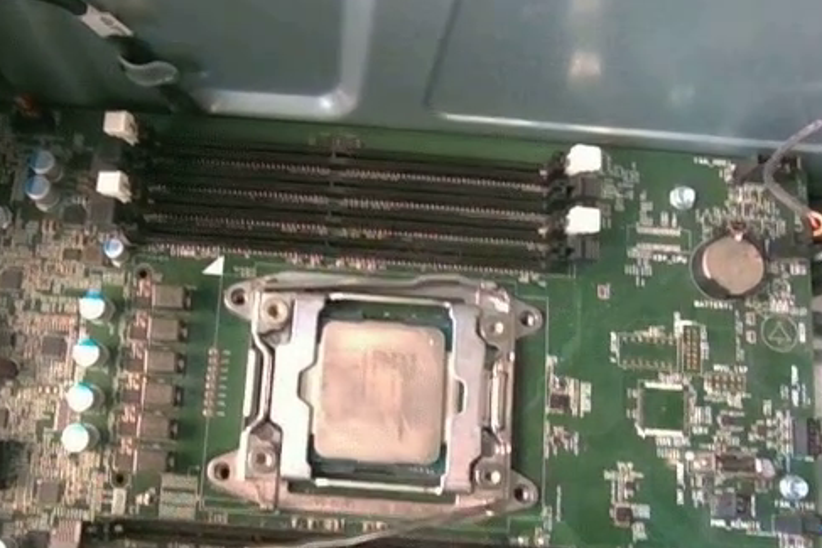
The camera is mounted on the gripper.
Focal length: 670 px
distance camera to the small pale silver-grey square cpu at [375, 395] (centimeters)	20.5
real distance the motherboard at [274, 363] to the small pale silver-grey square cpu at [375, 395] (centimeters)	3.3
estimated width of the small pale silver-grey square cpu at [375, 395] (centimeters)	4.1
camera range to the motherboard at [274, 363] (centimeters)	21.0
